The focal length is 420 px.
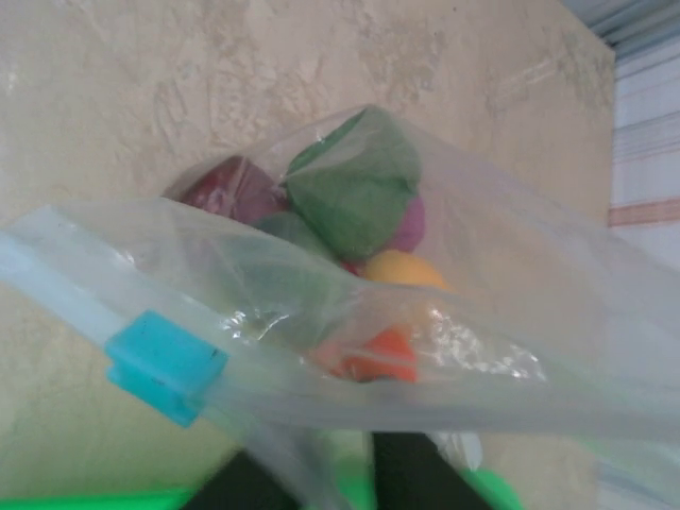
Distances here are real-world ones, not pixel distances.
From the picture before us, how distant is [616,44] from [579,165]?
0.857 ft

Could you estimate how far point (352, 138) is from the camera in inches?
14.06

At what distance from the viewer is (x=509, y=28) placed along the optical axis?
0.490 metres

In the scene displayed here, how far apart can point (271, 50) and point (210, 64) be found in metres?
0.052

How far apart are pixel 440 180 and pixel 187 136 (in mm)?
235

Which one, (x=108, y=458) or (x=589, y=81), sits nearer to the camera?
(x=108, y=458)

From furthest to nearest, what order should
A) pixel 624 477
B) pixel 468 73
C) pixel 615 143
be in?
1. pixel 615 143
2. pixel 624 477
3. pixel 468 73

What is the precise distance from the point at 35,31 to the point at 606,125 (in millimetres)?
665

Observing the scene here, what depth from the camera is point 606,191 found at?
583mm

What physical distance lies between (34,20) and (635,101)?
0.737m

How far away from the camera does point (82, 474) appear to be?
241mm

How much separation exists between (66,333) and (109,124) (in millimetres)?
130

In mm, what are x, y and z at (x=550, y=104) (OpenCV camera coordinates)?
(269, -186, 524)

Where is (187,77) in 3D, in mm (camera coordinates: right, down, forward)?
(-105, -122, 290)

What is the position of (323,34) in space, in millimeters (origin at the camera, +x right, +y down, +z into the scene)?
(-12, -184, 352)

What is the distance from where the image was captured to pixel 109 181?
260 mm

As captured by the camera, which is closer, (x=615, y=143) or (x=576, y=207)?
(x=576, y=207)

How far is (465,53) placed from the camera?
445 millimetres

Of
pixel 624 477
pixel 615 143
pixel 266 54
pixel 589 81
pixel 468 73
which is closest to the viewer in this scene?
pixel 266 54

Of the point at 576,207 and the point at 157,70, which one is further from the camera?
the point at 576,207

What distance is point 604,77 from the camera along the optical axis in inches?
23.76

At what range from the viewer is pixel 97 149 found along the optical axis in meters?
0.258

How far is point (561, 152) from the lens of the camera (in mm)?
529
